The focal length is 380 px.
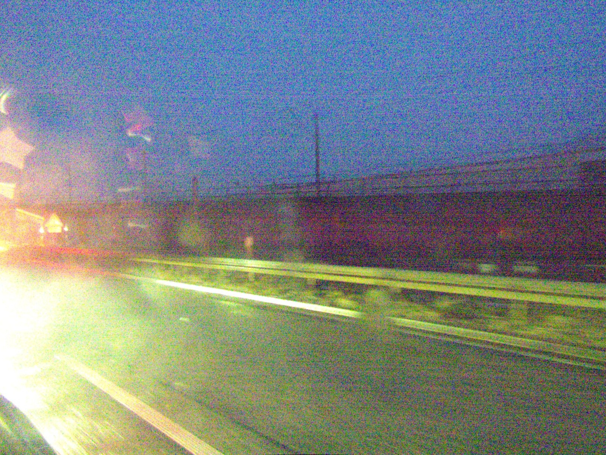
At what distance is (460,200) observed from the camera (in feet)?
53.2

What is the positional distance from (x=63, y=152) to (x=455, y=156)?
23647mm

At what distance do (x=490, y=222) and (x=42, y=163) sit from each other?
24.1 m

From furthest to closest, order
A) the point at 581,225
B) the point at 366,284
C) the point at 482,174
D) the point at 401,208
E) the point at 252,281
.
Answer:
the point at 482,174 → the point at 401,208 → the point at 581,225 → the point at 252,281 → the point at 366,284

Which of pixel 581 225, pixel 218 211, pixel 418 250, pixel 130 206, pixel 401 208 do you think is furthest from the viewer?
pixel 130 206

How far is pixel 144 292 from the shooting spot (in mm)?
9781

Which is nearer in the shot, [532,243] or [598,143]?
[598,143]

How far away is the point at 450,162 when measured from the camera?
23868 mm

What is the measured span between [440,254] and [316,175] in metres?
11.6

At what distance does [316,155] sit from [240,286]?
23130 millimetres

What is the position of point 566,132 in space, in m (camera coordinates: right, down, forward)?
(13.69, -4.77, 19.29)

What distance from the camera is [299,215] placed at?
966 inches

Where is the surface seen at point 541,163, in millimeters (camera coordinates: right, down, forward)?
(13043, -3391, 20381)

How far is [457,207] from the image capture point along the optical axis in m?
16.3

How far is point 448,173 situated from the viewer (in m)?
24.2

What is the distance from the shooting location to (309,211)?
73.6 ft

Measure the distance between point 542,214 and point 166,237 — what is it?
1936 inches

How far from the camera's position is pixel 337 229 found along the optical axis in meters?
31.2

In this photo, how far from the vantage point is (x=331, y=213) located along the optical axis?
842 inches

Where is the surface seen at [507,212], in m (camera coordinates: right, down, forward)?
(8.20, -0.59, 14.96)

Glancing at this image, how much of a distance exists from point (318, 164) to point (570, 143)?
1711 centimetres

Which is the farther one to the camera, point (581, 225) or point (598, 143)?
point (598, 143)

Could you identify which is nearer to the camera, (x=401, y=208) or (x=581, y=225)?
(x=581, y=225)
